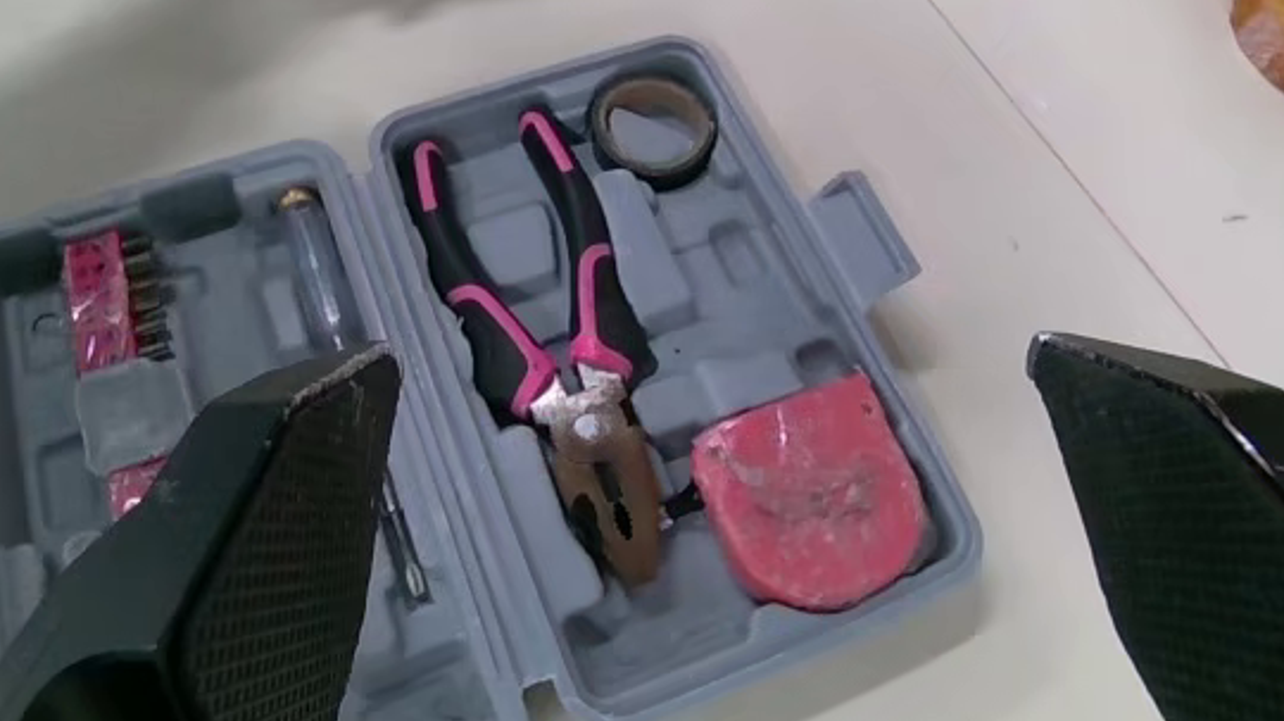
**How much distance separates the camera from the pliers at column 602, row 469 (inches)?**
10.0 inches

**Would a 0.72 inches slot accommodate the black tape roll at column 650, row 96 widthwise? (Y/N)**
N

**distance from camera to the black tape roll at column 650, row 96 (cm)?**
32.0 centimetres

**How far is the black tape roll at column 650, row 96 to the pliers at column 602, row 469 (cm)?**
13.5 centimetres

